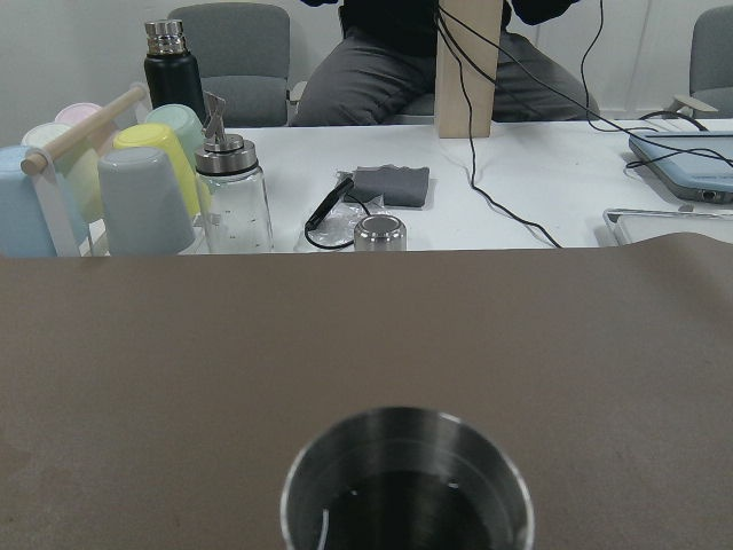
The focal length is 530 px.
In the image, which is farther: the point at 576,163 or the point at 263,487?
the point at 576,163

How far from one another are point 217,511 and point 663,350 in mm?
258

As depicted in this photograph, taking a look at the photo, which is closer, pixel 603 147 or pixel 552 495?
pixel 552 495

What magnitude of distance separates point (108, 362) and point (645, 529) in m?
0.288

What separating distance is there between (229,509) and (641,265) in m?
0.325

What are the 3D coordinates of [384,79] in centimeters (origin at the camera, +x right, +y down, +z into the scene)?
(3.9, -43.5, 117.0)

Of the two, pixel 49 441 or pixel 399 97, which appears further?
pixel 399 97

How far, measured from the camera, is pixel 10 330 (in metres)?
0.342

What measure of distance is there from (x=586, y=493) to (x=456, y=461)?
14.6 centimetres

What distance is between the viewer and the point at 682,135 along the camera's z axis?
864mm

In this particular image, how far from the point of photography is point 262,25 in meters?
1.913

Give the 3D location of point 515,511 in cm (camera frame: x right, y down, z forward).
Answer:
(3.0, 4.7, 10.6)

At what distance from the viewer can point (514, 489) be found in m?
0.108

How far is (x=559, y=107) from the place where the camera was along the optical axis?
1117 mm

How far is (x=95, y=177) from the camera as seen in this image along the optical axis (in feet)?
1.735

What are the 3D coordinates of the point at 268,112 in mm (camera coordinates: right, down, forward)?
(-368, -617, 1995)

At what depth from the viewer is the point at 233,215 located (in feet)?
1.485

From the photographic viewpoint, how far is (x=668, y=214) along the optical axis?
2.058 ft

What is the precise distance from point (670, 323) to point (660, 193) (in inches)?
19.77

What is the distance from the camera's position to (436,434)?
0.394ft

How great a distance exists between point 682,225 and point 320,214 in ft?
1.356

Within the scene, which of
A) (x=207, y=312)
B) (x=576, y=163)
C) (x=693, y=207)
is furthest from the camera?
(x=576, y=163)

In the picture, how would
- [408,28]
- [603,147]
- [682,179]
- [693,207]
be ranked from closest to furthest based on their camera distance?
[693,207]
[682,179]
[603,147]
[408,28]
